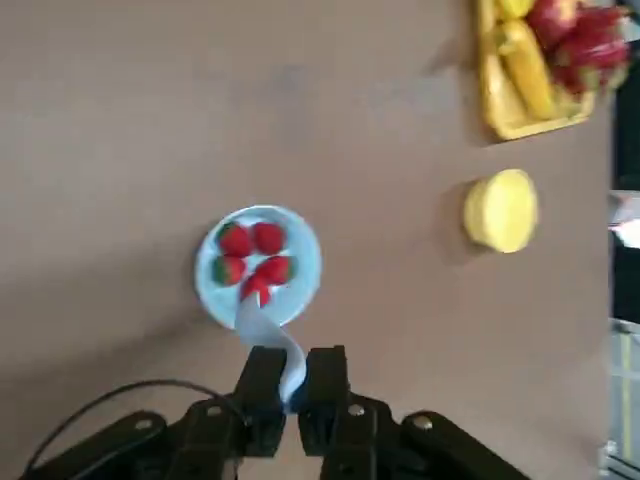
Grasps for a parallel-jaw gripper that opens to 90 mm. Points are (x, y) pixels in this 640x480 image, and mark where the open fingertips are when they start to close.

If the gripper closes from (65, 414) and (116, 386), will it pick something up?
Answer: No

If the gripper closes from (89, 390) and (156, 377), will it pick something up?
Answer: No

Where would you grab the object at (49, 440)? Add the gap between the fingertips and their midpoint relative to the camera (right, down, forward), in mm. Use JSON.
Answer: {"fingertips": [[107, 372], [116, 401]], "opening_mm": 29, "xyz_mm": [-187, 127, 340]}

